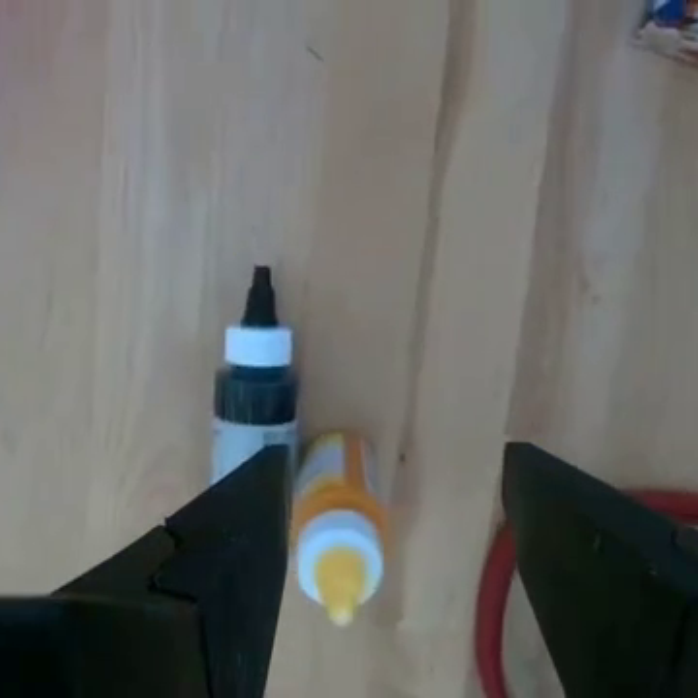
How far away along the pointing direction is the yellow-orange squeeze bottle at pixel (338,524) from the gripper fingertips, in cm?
6.9cm
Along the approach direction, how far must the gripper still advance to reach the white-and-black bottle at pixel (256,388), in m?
0.134m
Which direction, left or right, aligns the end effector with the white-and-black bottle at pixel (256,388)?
Left
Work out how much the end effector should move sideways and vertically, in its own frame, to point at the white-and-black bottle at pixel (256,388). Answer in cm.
4.2cm to the left, then 4.2cm down
